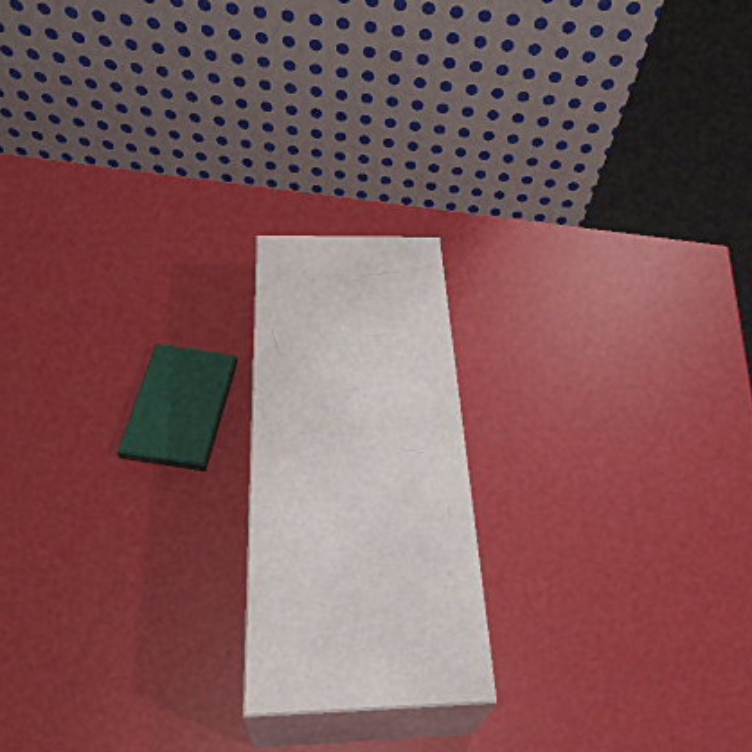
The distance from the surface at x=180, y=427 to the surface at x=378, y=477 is 4.1 in.
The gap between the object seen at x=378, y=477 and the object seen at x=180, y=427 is 0.5 in.
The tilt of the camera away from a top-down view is 35 deg.
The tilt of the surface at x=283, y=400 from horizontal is 0 deg.
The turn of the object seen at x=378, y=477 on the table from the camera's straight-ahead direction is 7 deg.
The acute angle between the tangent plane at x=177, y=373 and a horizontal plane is 0 deg.
